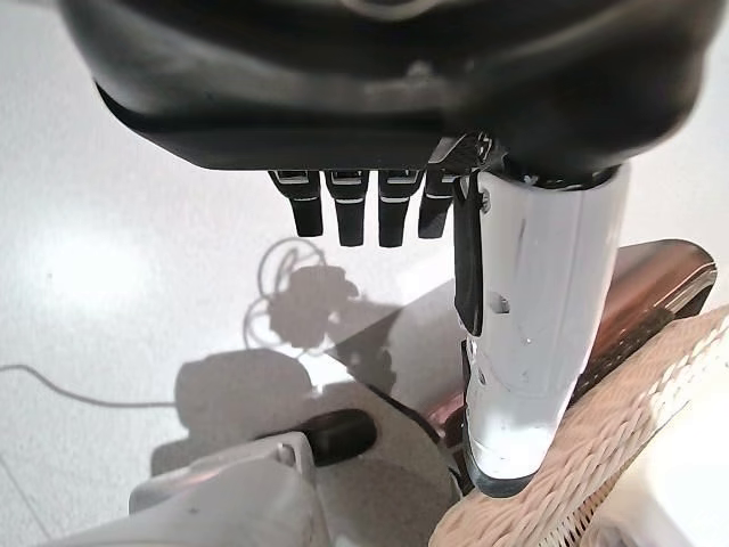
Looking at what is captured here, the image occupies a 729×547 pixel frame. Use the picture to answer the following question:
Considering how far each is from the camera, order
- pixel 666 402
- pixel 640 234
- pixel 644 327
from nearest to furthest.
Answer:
1. pixel 666 402
2. pixel 644 327
3. pixel 640 234

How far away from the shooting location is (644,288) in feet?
0.882

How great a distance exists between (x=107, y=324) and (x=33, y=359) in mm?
90

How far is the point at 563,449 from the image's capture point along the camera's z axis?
19.2 centimetres

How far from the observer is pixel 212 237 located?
53.4 centimetres

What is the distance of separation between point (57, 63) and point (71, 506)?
0.618 m

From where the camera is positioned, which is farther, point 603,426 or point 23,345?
point 23,345

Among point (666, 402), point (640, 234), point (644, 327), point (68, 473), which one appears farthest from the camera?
point (640, 234)

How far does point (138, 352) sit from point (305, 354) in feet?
0.709

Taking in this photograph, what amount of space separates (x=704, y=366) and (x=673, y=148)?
79.3 cm

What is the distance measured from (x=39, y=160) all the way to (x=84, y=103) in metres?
0.107

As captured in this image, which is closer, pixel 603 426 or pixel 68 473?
pixel 603 426

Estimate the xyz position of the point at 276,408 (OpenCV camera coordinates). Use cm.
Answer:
(-13.2, 18.9, 49.9)

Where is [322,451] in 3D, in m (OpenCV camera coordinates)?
(-0.066, 0.238, 0.480)

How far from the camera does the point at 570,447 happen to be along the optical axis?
18.9 centimetres

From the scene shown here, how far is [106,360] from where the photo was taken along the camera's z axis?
47.4cm

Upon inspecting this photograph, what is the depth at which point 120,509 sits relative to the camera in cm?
44.1

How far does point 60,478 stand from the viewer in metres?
0.437

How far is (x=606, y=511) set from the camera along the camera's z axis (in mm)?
205

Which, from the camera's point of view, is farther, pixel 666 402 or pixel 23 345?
pixel 23 345

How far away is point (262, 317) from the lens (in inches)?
20.51

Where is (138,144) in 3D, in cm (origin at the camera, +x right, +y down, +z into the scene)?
(-35.0, -18.6, 54.7)

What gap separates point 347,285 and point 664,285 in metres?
0.381
